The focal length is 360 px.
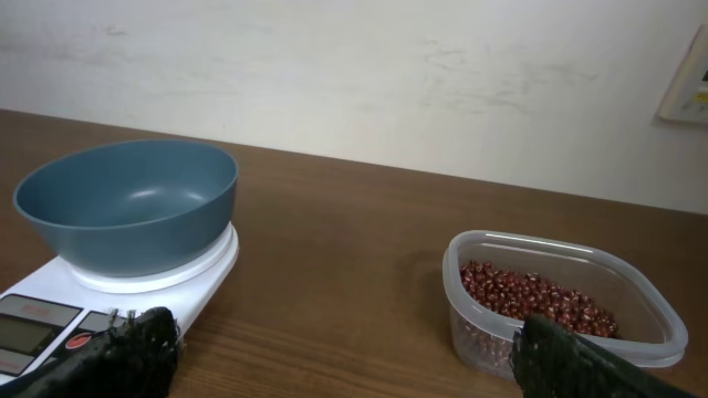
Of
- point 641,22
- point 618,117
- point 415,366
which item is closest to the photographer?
point 415,366

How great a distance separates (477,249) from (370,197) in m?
0.225

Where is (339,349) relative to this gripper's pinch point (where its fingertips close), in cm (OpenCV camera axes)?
(-1.0, 8.9, 19.8)

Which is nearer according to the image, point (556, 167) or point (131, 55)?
point (556, 167)

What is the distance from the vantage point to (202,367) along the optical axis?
0.884 feet

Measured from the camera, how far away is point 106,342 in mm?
71

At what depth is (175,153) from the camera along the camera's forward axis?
0.382 meters

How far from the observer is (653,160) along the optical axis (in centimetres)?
54.5

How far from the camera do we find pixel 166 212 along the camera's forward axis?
371 millimetres

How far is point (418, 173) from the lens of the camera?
61.5 cm

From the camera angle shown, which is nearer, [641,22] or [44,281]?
[44,281]

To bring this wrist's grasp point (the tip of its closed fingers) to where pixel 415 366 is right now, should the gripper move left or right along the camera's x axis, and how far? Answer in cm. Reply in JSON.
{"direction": "right", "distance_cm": 5.2}

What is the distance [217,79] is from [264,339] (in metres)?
0.481

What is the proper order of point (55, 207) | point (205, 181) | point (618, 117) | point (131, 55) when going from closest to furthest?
point (55, 207) < point (205, 181) < point (618, 117) < point (131, 55)

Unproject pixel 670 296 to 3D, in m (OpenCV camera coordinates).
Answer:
(0.347, 0.107, 0.385)

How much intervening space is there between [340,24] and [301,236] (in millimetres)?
330

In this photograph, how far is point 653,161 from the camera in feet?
1.791

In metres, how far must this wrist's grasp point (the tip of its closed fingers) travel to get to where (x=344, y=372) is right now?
0.207

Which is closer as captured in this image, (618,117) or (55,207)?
(55,207)

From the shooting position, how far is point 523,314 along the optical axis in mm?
281

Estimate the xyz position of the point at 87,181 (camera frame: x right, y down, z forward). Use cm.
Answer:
(-25.4, -1.6, 34.4)

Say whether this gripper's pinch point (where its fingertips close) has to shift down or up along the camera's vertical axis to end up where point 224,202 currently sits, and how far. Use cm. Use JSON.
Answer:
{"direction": "up", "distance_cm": 3.1}

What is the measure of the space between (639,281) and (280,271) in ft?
1.037

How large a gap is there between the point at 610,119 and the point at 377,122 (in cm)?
34.8

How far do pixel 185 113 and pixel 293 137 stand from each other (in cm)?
20.9

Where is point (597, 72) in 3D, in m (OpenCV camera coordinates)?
(0.350, -0.179, 0.504)

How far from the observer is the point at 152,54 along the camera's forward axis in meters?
0.618
